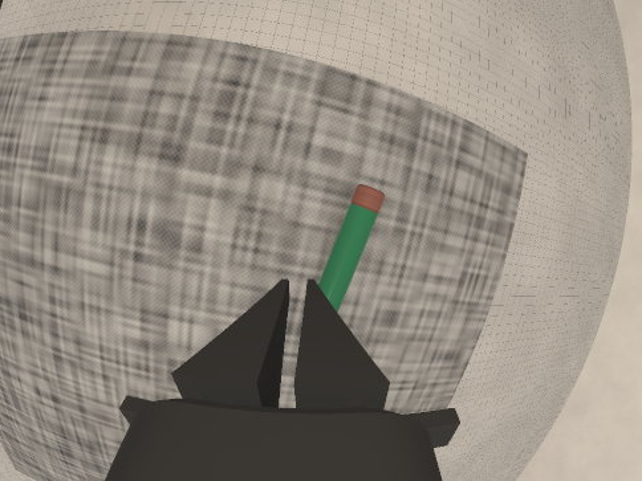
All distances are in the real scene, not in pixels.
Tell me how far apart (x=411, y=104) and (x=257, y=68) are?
86mm

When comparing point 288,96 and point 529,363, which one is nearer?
point 288,96

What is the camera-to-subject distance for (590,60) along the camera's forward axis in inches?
7.25

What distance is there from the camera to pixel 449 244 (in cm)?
17.5

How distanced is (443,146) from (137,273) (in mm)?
187

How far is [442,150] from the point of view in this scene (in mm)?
163

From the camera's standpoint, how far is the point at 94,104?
11.7 cm

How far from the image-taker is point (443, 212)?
17.0cm

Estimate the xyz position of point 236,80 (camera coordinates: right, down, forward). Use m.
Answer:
(-0.042, -0.080, 0.133)

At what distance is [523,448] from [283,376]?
37.1 cm

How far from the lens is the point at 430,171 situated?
16.3 cm

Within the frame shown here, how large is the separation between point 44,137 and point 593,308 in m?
0.51

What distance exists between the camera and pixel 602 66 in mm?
190

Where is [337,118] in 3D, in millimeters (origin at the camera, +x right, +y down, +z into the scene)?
(8, -63, 147)

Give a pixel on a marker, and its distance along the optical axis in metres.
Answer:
(350, 243), 0.145 metres

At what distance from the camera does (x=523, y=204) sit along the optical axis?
187 millimetres

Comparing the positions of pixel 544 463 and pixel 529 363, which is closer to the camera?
pixel 529 363

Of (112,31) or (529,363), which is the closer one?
(112,31)
